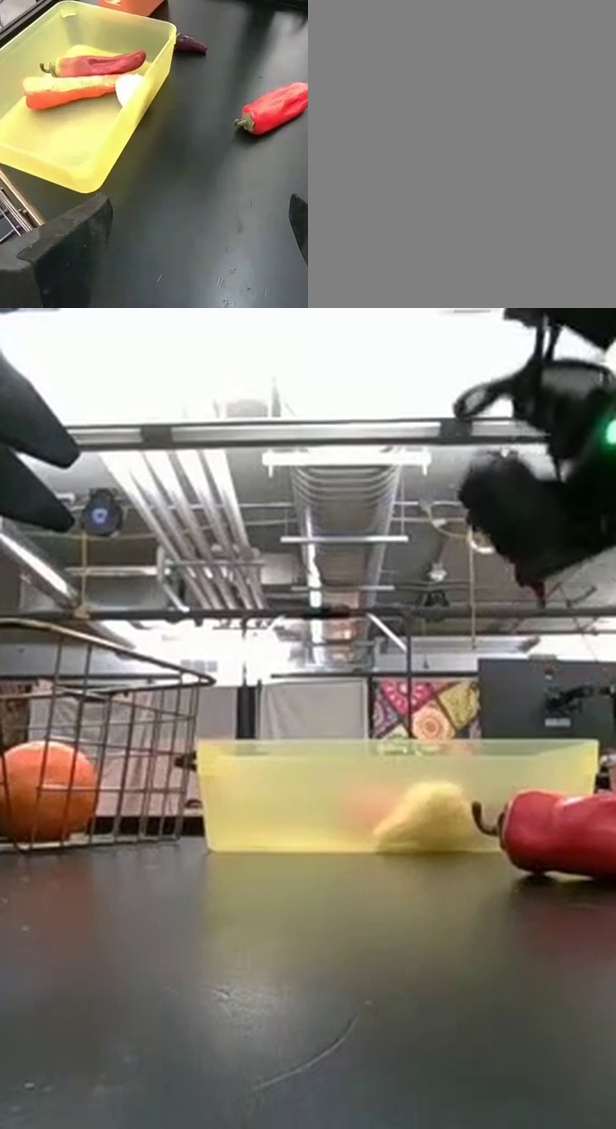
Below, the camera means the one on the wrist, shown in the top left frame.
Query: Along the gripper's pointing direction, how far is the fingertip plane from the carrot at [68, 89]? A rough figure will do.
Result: about 27 cm
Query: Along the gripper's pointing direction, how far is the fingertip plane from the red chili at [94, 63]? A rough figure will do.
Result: about 30 cm
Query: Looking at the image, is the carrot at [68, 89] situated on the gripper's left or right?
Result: left
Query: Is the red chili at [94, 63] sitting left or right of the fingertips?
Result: left
